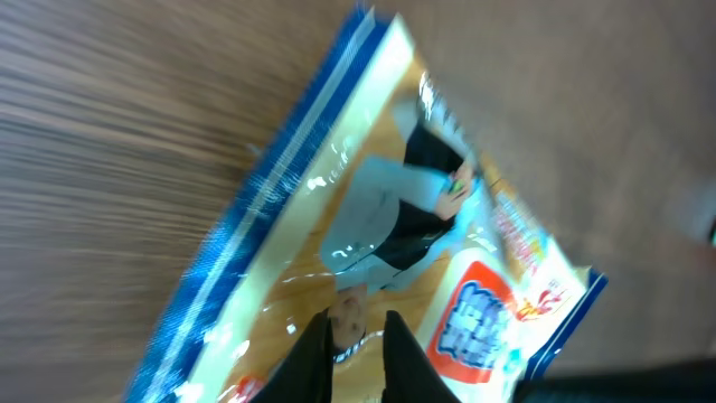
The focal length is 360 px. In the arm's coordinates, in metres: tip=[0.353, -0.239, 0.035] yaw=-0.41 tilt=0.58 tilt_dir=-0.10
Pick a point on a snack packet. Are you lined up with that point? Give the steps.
Snack packet: at (376, 224)
Where the gripper would land: (314, 289)
Gap right in the image ≈ 0.020 m
Gap up in the image ≈ 0.019 m
Image right, in the arm's axes = (cos(yaw), sin(yaw)) = (cos(-0.41), sin(-0.41)) = (0.917, -0.399)
Image up, in the arm's axes = (-sin(yaw), cos(yaw)) = (0.399, 0.917)
Move = gap right × image right + gap up × image up = 0.020 × (0.917, -0.399) + 0.019 × (0.399, 0.917) = (0.026, 0.009) m
New position = tip + move = (0.353, -0.239) + (0.026, 0.009) = (0.379, -0.230) m
Distance to move = √(0.026² + 0.009²) = 0.028 m
Lined up (within 0.02 m)? 0.028 ≥ 0.02, so no
